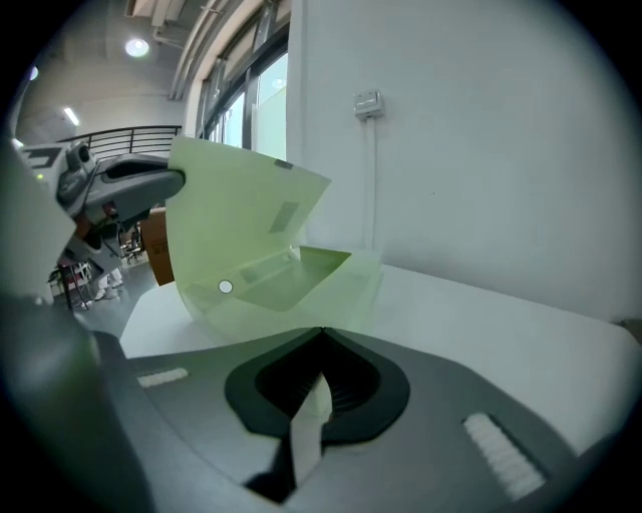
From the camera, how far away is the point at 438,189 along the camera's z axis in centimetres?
32.4

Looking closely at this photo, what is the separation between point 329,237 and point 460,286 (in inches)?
17.38

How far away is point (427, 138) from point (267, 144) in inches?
51.23

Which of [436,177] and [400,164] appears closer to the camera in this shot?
[436,177]

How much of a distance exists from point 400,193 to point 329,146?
0.982 ft

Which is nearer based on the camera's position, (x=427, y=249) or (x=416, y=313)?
(x=416, y=313)

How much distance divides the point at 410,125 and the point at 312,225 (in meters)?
0.477

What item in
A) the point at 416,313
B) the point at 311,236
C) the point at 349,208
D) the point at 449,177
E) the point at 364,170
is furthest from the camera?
the point at 311,236

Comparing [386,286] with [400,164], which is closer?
[386,286]

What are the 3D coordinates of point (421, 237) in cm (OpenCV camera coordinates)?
(27.6, -4.4, 38.3)

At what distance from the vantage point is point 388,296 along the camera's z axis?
0.285 meters

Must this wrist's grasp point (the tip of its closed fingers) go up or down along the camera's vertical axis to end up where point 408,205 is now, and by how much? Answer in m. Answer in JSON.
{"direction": "up", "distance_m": 0.187}

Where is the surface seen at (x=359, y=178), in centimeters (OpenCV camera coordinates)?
(11.4, -23.8, 44.7)

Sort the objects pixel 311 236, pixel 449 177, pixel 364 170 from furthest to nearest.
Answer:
pixel 311 236, pixel 364 170, pixel 449 177

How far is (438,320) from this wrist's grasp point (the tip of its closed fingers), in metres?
0.229

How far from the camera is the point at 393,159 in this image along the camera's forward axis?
371 mm

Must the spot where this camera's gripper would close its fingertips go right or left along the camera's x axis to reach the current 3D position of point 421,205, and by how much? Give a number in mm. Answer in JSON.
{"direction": "right", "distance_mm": 274}

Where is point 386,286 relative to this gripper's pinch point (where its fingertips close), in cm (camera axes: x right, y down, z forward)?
(14.7, 2.0, 21.2)

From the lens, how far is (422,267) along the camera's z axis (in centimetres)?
39.8

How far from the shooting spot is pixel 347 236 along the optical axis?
52.8 cm

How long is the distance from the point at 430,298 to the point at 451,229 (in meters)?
0.207

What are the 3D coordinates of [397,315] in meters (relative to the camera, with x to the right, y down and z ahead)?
(0.125, 0.105, 0.232)

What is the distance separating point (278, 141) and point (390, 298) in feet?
4.393

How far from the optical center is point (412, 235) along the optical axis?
0.398 meters

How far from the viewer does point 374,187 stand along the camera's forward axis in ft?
1.402

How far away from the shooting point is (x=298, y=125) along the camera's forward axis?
1.629 ft

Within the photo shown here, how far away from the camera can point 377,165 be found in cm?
40.3
